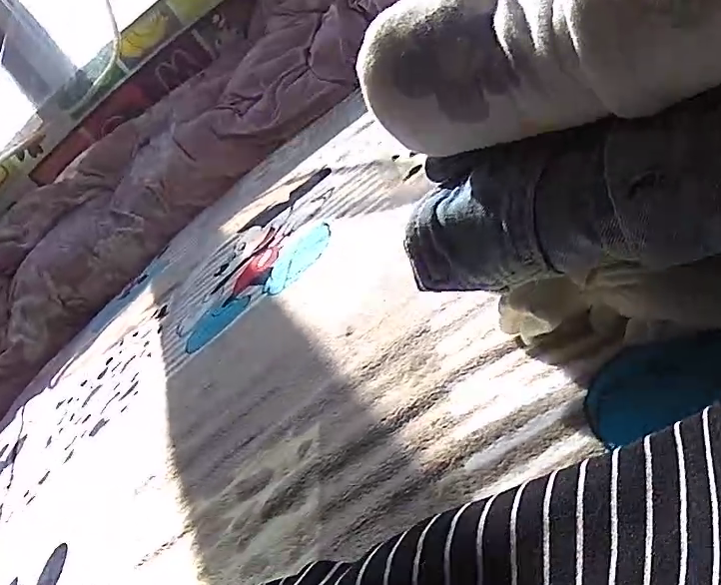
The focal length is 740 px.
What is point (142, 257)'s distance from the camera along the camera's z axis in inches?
55.99

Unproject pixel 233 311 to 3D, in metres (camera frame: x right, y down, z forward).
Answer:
(-0.125, 0.016, 0.729)

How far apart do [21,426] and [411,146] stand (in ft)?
3.480

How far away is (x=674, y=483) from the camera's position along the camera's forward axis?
0.707 ft

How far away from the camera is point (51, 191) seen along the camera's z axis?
65.48 inches

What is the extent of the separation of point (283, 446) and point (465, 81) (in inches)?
9.68

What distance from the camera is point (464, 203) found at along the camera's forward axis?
1.021ft

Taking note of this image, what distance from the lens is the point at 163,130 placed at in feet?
5.189

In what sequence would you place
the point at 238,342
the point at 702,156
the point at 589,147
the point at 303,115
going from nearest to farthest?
1. the point at 702,156
2. the point at 589,147
3. the point at 238,342
4. the point at 303,115

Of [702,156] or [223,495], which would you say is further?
[223,495]

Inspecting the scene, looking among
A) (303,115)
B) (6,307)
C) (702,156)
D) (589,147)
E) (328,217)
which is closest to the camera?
(702,156)

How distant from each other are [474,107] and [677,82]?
80mm

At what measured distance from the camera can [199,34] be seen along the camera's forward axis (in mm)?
1679

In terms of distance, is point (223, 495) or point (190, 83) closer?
point (223, 495)

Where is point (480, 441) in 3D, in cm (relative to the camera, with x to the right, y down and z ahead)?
(5.1, 6.4, 31.4)

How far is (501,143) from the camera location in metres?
0.303

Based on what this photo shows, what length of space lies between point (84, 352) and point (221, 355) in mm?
656

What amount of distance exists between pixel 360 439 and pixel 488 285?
0.381ft

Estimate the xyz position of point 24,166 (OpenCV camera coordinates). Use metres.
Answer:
(-0.846, -0.348, 1.735)

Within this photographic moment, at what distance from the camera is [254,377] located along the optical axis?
54.5 cm

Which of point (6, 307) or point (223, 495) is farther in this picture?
point (6, 307)

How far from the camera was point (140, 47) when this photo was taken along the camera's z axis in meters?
1.664

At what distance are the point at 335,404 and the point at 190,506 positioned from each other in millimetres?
122
